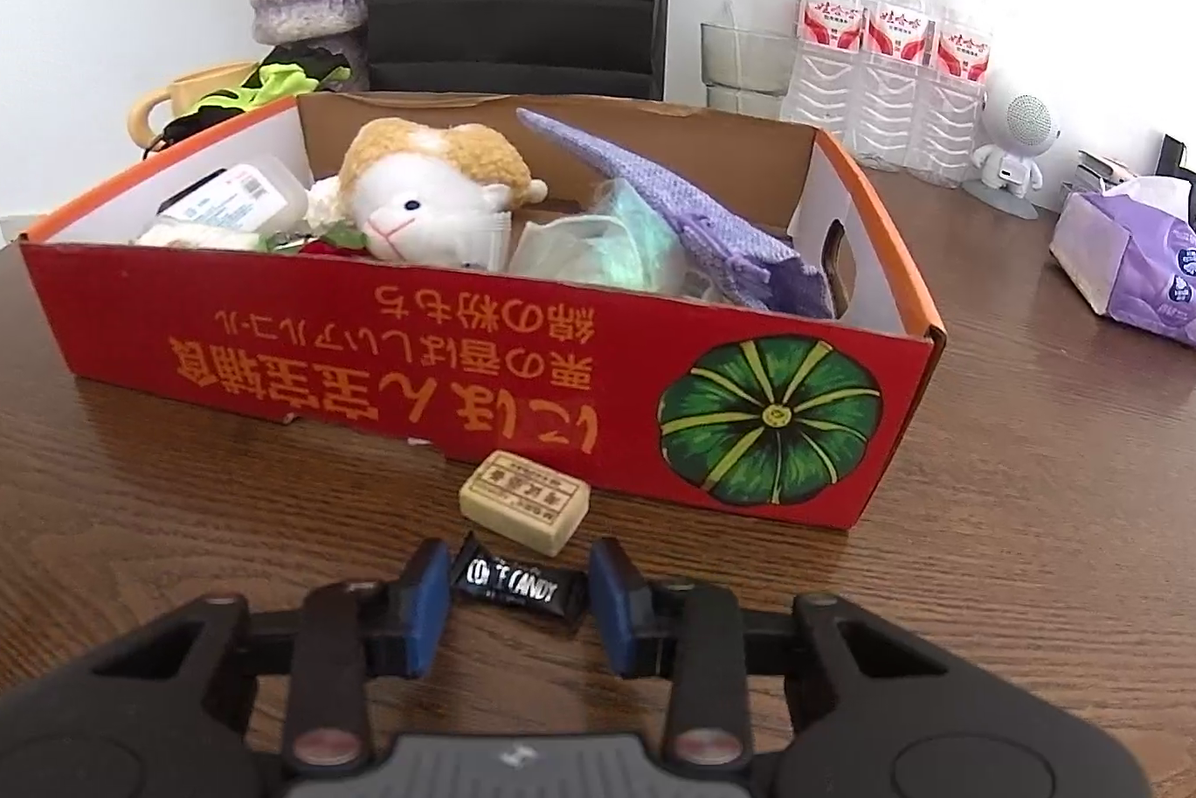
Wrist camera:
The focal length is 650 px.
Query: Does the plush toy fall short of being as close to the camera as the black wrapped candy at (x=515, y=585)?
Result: yes
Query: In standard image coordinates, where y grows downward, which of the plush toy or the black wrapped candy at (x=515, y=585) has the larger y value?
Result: the black wrapped candy
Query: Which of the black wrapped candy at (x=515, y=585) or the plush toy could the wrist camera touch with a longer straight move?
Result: the plush toy
